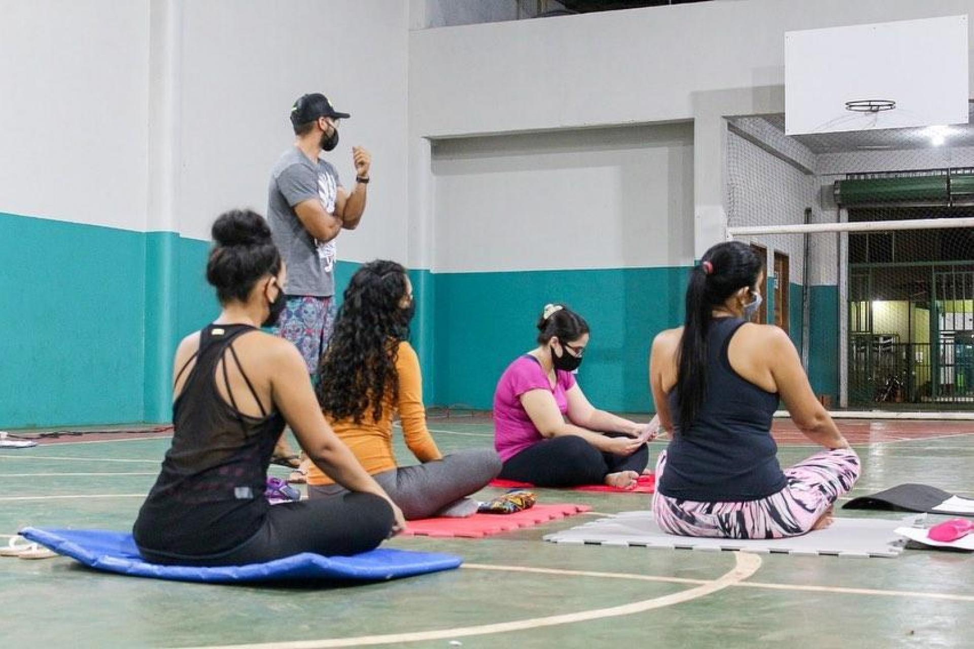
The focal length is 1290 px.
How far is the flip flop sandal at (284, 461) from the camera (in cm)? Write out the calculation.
Opposite edges: (271, 457), (300, 464)
Real span ≈ 13.4 cm
Span in the image = √((300 − 271)² + (464 − 457)²) = 30 px
Depth = focal length × real span ÷ span in the image = 1290 × 13.4 ÷ 30 = 576.2 cm
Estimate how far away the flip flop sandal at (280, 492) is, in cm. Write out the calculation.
Opposite edges: (264, 492), (300, 492)
Real span ≈ 13.9 cm
Span in the image = 300 − 264 = 36 px
Depth = focal length × real span ÷ span in the image = 1290 × 13.9 ÷ 36 = 498.1 cm
